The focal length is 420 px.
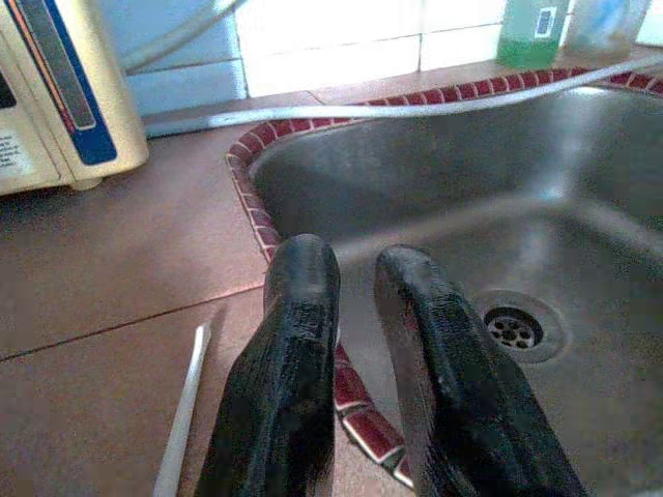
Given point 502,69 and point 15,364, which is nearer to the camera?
point 15,364

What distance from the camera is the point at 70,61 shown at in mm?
200

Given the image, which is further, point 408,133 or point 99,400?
point 408,133

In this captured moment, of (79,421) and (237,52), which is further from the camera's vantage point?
(237,52)

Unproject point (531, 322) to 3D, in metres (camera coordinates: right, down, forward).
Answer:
(0.175, 0.063, 0.372)

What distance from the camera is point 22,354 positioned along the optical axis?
0.558 feet

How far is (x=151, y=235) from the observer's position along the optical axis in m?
0.23

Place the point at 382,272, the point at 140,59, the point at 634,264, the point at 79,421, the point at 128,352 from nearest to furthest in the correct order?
the point at 382,272 < the point at 79,421 < the point at 128,352 < the point at 140,59 < the point at 634,264

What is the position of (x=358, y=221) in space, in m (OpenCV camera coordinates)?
(0.023, -0.029, 0.405)

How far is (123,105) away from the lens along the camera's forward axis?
225mm

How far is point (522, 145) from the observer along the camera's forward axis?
0.43 metres

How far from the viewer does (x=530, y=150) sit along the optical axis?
0.44m

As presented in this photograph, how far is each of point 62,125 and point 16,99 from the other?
0.068 feet

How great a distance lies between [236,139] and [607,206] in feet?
1.27

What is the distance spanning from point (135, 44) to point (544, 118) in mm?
381

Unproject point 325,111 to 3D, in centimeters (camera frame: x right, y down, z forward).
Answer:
(-0.8, -11.7, 34.9)

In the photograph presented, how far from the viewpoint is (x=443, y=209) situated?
43.8cm

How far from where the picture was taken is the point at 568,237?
43.6 centimetres

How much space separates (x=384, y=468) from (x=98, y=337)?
0.13 m

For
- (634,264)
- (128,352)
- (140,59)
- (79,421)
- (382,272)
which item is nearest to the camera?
(382,272)

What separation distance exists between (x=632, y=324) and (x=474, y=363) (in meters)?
0.38

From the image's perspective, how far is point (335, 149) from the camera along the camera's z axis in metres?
0.36

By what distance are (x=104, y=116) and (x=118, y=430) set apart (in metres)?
0.16
